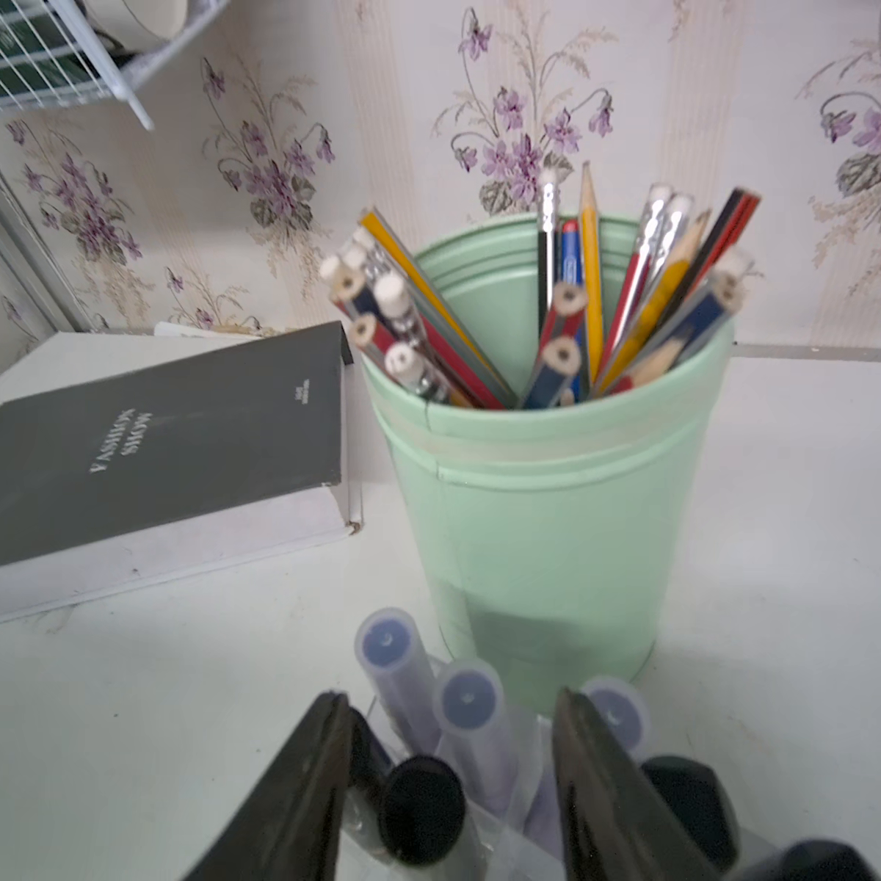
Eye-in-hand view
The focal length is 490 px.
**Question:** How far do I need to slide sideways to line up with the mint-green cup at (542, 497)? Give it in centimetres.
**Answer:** 2.3 to the right

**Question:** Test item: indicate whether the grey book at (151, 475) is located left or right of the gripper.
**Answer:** left

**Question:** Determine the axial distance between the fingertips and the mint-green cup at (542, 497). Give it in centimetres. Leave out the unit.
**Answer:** 3.7

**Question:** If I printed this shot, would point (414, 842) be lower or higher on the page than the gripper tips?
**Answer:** lower

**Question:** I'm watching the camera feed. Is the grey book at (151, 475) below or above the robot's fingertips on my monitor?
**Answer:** above

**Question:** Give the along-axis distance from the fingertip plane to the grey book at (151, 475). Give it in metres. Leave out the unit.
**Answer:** 0.184

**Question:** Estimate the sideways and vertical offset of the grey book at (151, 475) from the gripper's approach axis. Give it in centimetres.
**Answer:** 17.2 to the left / 5.9 down

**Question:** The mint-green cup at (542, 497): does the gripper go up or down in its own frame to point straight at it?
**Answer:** up

